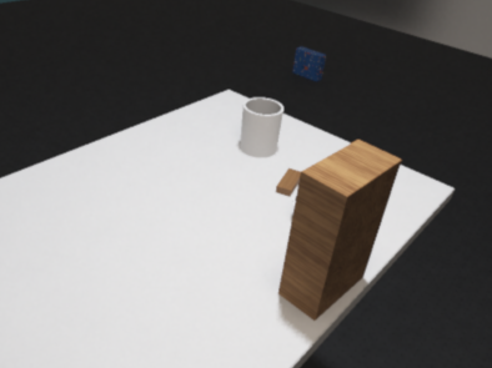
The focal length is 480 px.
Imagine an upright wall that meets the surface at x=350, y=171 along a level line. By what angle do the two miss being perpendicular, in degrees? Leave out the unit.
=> 0
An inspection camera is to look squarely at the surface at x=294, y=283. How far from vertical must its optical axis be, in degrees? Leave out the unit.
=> 90
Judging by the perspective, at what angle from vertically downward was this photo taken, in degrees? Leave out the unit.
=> 56
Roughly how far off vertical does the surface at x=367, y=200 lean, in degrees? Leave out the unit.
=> 0
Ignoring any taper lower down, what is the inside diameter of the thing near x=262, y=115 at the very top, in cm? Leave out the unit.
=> 7.6
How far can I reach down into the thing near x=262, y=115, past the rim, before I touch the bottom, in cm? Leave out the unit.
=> 9.6
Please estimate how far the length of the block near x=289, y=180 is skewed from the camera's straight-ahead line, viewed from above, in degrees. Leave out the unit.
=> 19
